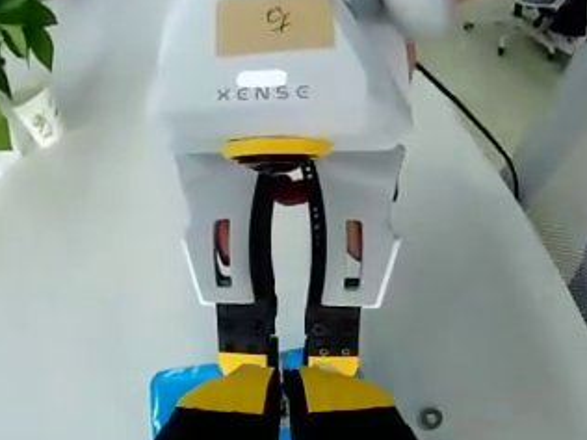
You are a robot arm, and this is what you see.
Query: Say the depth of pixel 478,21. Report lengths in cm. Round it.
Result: About 202 cm.
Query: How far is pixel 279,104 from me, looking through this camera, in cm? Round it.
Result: About 8 cm.
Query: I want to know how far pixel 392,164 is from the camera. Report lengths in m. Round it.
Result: About 0.14 m.
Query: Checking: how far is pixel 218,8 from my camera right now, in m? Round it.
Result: About 0.08 m.
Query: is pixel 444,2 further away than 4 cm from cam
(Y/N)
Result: Y.
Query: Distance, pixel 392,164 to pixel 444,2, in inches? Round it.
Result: About 3 in.
